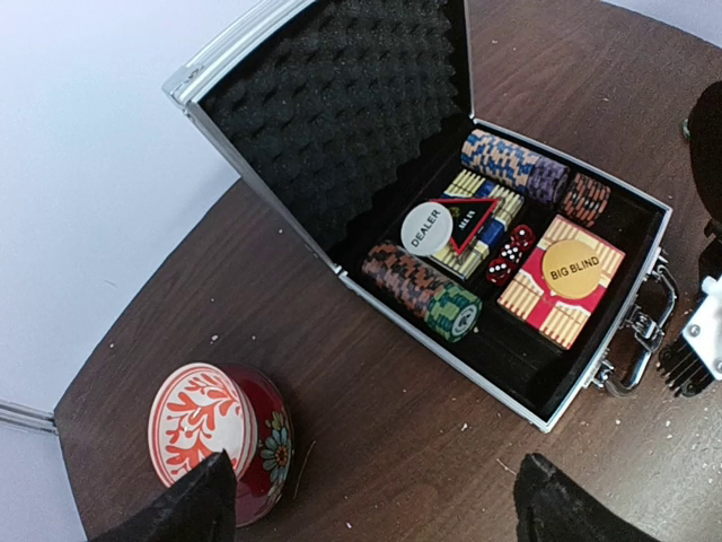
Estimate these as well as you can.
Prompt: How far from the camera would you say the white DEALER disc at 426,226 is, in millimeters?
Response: 306 mm.

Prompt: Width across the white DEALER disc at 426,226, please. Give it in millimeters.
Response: 47 mm.

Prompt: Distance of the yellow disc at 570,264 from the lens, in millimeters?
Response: 257 mm.

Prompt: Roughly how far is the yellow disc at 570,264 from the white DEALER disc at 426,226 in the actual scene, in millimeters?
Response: 119 mm.

